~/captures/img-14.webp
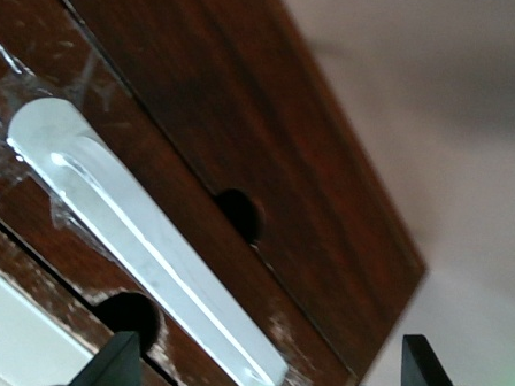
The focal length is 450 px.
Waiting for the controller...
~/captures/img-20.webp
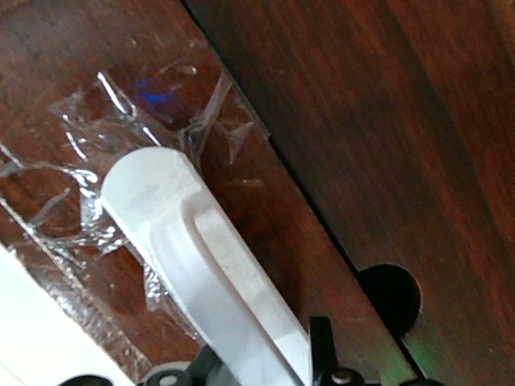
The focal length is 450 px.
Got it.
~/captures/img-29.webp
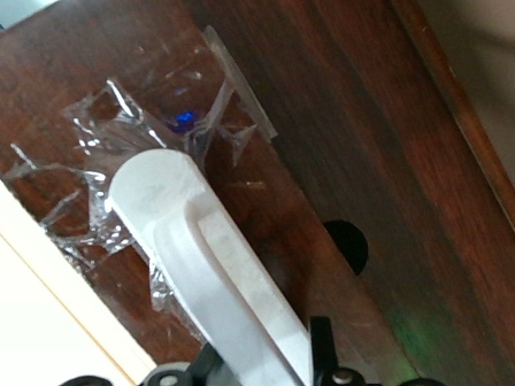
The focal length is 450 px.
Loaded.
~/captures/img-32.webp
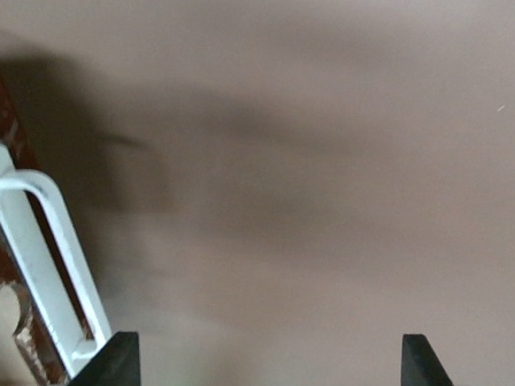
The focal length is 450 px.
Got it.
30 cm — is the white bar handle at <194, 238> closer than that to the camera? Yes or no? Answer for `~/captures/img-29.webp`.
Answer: yes
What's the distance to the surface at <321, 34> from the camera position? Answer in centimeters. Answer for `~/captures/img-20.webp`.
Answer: 16.0 cm or so.
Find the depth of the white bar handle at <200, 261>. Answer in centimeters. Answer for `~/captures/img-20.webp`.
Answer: Around 13.9 cm.
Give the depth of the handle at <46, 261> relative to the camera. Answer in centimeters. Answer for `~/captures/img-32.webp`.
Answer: 35.4 cm, roughly.
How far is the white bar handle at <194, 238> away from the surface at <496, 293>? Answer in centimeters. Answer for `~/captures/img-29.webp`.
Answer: They're about 24.0 cm apart.
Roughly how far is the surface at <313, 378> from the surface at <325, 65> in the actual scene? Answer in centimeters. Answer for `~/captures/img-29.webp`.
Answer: roughly 18.2 cm
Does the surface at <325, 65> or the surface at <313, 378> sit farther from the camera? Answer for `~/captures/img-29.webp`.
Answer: The surface at <325, 65>, it's more distant.
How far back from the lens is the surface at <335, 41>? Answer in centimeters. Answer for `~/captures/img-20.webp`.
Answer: Maybe 16.2 cm.
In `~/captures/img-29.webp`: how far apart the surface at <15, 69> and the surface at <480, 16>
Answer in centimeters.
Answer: Somewhere around 19.9 cm.
